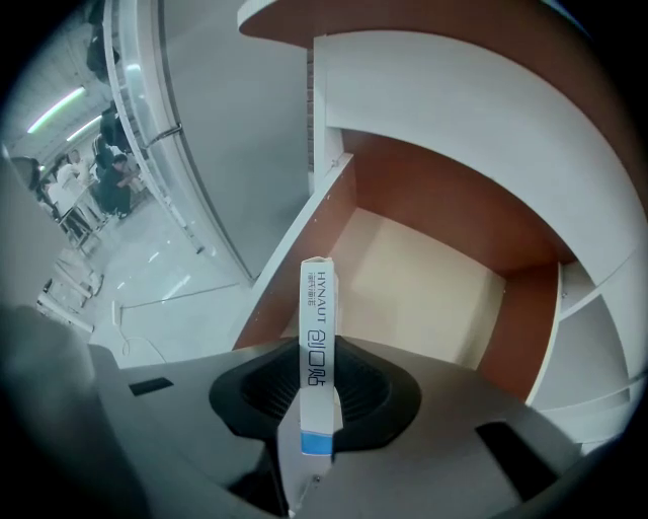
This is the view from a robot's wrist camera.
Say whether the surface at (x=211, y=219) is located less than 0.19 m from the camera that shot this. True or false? False
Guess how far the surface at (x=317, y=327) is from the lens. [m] ~0.098 m
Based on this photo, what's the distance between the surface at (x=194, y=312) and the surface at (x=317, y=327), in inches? ~36.8 in
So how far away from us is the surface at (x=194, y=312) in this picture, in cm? ~66.7 cm
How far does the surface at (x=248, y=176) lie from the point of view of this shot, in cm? ~44.4 cm
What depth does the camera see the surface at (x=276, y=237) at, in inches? ~28.7 in
